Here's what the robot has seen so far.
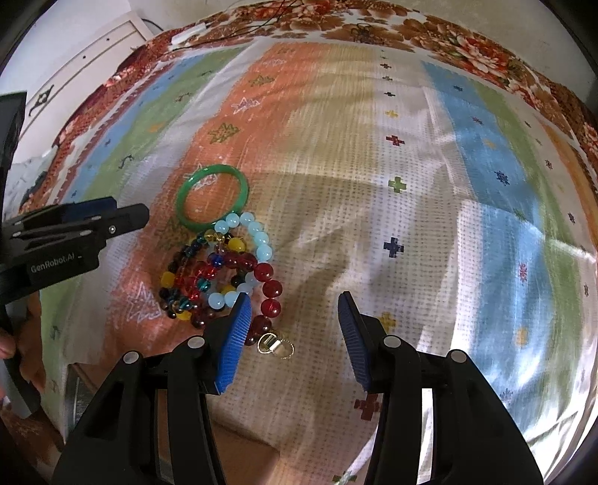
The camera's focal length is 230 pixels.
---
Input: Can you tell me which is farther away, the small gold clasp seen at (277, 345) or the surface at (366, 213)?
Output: the surface at (366, 213)
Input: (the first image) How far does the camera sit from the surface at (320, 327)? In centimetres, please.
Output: 14.5 cm
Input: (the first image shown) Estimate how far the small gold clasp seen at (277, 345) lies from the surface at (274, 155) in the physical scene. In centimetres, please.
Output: 16.9 cm
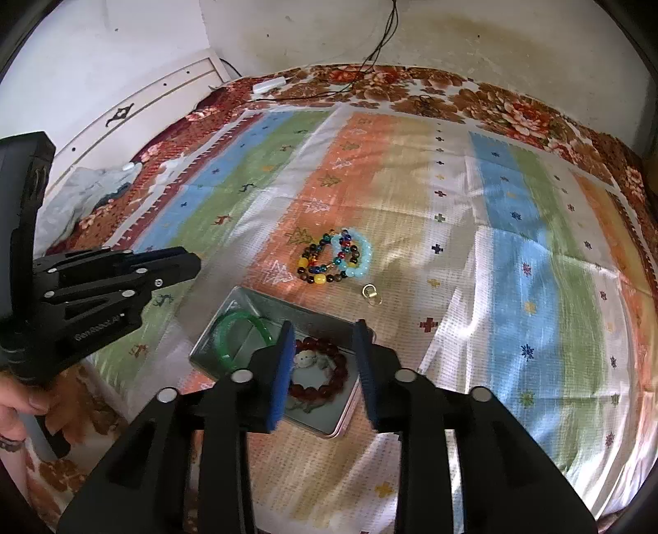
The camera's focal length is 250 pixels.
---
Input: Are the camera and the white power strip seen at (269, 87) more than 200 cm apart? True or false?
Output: false
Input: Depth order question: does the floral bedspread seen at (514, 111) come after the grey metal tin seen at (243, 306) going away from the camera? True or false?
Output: true
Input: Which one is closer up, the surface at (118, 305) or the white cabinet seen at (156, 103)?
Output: the surface at (118, 305)
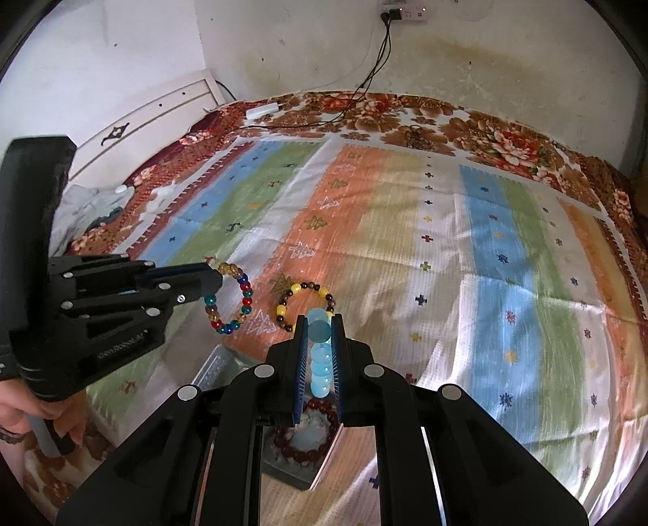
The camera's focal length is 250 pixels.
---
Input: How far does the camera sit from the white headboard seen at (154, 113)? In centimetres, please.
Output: 74.0 cm
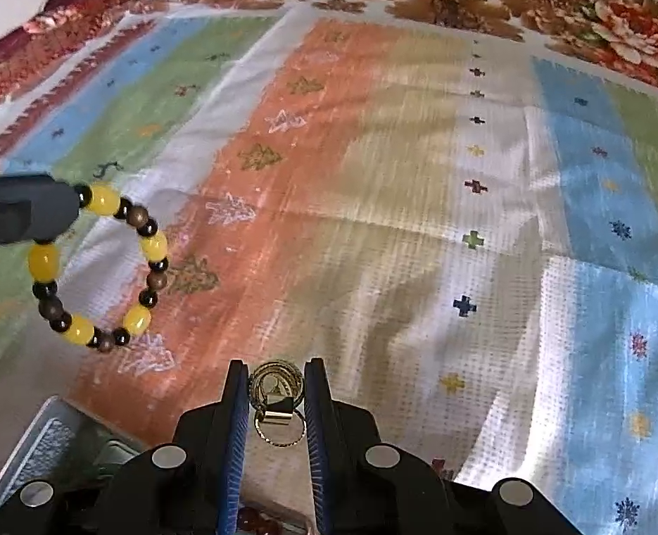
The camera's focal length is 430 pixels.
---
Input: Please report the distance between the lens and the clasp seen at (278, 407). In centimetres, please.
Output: 11.7 cm
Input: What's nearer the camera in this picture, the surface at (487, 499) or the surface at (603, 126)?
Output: the surface at (487, 499)
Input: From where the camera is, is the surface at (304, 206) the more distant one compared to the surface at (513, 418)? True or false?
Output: true
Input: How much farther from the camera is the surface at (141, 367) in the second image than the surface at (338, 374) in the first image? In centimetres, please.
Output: 11.4 cm
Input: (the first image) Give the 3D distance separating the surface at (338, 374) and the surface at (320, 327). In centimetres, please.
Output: 3.5 cm
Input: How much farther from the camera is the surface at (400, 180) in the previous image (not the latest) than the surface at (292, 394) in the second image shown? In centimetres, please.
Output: 28.0 cm
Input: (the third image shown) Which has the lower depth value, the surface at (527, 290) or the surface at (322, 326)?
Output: the surface at (322, 326)
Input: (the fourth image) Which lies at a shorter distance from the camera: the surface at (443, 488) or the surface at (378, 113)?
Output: the surface at (443, 488)
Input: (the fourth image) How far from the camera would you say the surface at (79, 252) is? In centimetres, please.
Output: 31.0 cm
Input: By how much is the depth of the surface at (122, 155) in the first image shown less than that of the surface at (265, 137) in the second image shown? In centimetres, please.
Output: 31.8 cm
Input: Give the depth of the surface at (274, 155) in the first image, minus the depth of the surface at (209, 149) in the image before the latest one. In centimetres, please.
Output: -52.8 cm
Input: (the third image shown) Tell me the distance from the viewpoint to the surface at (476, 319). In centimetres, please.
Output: 27.7 cm
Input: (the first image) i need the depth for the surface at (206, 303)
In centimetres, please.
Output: 15.5 cm
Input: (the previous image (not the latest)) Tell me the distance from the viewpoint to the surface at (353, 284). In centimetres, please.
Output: 34.0 cm
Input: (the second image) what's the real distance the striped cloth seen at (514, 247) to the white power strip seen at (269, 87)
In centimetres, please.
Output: 102.7 cm
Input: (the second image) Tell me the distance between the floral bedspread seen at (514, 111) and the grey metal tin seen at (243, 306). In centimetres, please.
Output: 94.9 cm
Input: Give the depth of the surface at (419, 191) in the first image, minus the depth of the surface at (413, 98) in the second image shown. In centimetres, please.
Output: -46.6 cm
